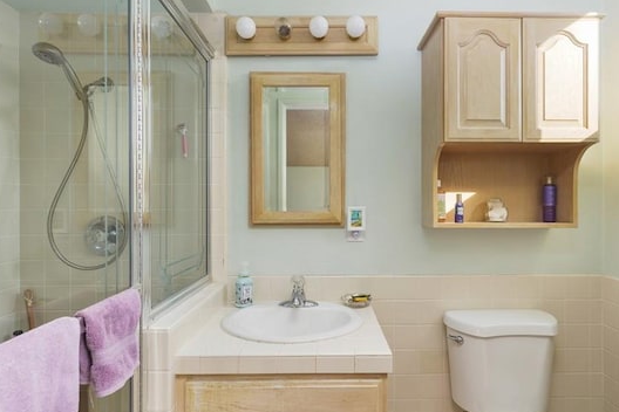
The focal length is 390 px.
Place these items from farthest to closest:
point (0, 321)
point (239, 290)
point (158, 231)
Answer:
point (239, 290) > point (158, 231) > point (0, 321)

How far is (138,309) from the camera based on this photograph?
107 cm

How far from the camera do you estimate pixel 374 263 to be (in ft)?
5.82

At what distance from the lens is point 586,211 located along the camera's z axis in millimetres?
1739

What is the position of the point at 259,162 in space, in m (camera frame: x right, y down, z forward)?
(-0.22, -0.20, 1.78)

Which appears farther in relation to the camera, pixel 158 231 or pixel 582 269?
pixel 582 269

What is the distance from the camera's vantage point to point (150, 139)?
126cm

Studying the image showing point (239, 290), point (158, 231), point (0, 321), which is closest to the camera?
point (0, 321)

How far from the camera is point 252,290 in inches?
68.5

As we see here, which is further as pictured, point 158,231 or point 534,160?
point 534,160

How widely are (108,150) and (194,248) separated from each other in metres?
0.62

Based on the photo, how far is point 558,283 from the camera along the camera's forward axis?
1.72 metres

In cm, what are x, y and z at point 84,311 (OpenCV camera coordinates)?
(-50, 24, 89)

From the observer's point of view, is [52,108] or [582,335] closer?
[52,108]

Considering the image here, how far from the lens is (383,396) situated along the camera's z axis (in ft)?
3.81

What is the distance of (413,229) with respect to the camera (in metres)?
1.77

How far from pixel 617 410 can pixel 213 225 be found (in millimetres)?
1981

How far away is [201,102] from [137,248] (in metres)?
0.79

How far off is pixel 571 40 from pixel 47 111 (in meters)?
1.77

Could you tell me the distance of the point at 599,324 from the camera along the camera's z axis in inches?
67.4

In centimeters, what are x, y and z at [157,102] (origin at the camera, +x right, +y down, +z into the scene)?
(-51, -35, 133)

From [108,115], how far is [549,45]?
5.13 ft

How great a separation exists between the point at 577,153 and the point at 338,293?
3.90 ft
